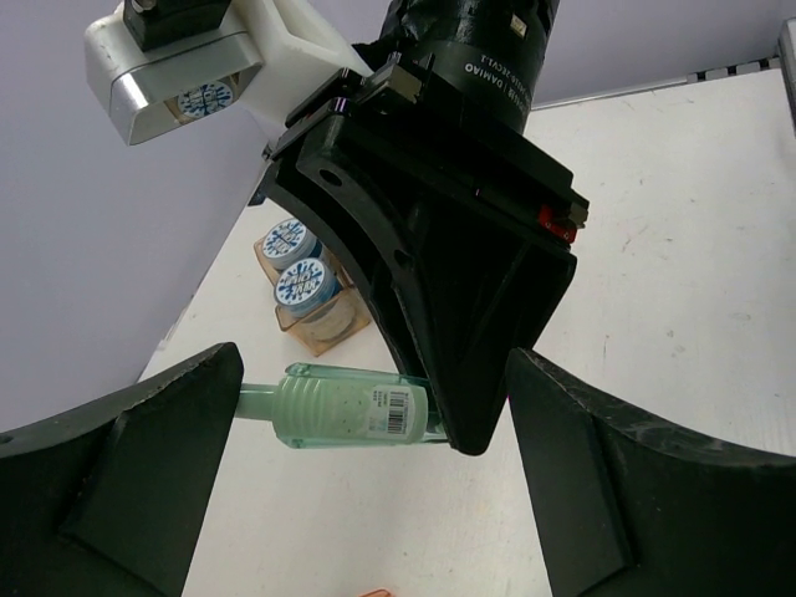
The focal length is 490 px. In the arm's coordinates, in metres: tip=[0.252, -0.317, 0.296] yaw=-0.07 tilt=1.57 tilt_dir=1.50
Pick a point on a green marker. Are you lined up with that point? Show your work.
Green marker: at (348, 408)
Going straight down, the gripper lands at: (535, 554)
Error right in the picture ≈ -0.010 m
Error up in the picture ≈ -0.012 m (as if seen from straight overhead; perspective puts the point's pixel above the landing spot)
Picture right, in the arm's axes = (cos(yaw), sin(yaw)) = (cos(-0.07), sin(-0.07)) = (0.998, -0.070)
Picture up, in the arm's axes = (-sin(yaw), cos(yaw)) = (0.070, 0.998)
Move = error right · picture right + error up · picture up = -0.010 · (0.998, -0.070) + (-0.012) · (0.070, 0.998) = (-0.011, -0.011) m
New position = tip + move = (0.252, -0.317) + (-0.011, -0.011) = (0.241, -0.328) m
Distance to move = √((-0.011)² + (-0.011)²) = 0.016 m
Lined up (within 0.02 m)? 0.016 < 0.02, so yes
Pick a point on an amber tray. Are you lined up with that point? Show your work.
Amber tray: at (287, 323)
Going straight down, the gripper lands at: (535, 554)
Error right in the picture ≈ -0.196 m
Error up in the picture ≈ 0.215 m
Picture right, in the arm's axes = (cos(yaw), sin(yaw)) = (cos(-0.07), sin(-0.07)) = (0.998, -0.070)
Picture up, in the arm's axes = (-sin(yaw), cos(yaw)) = (0.070, 0.998)
Move = error right · picture right + error up · picture up = -0.196 · (0.998, -0.070) + 0.215 · (0.070, 0.998) = (-0.181, 0.228) m
New position = tip + move = (0.252, -0.317) + (-0.181, 0.228) = (0.071, -0.089) m
Distance to move = √((-0.181)² + 0.228²) = 0.291 m
Lined up (within 0.02 m)? 0.291 ≥ 0.02, so no
